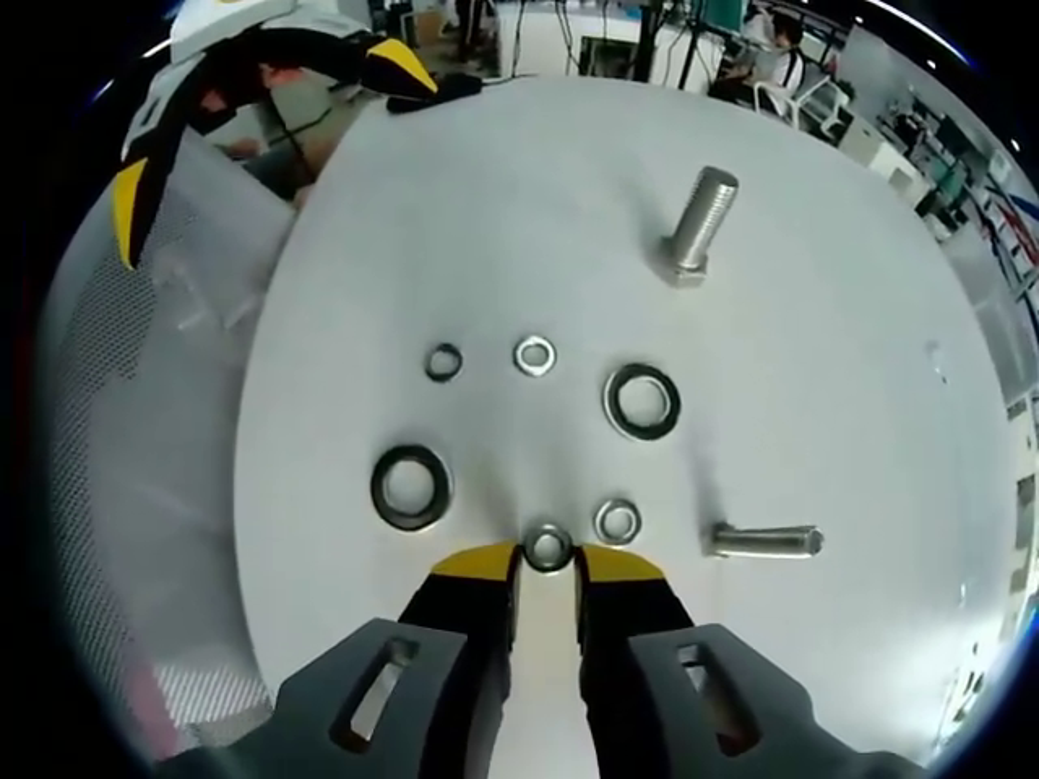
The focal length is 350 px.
Give your best guess for how wide the small washer at (531, 341) is.
=> 0.018 m.
Camera distance of the small washer at (531, 341)?
=> 0.153 m.
